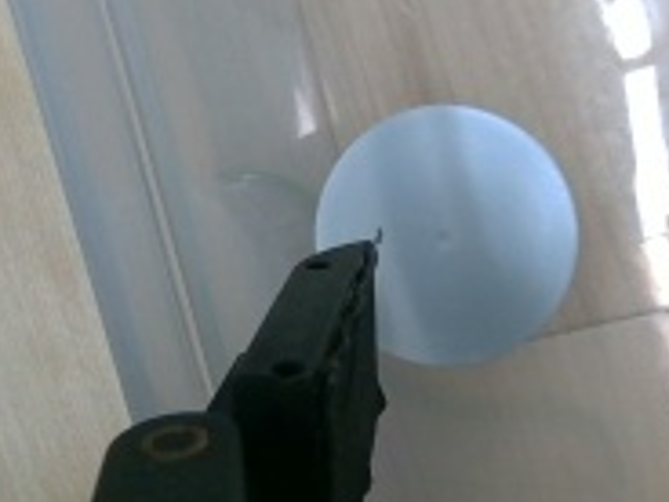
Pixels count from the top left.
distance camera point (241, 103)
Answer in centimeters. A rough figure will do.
18 centimeters.
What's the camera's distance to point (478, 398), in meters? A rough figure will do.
0.18 meters.
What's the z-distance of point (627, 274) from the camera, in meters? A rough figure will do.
0.17 meters.
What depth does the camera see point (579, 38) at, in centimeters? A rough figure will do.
16 centimeters.
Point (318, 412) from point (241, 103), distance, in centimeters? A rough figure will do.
12 centimeters.
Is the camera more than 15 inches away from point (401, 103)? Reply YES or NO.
NO.
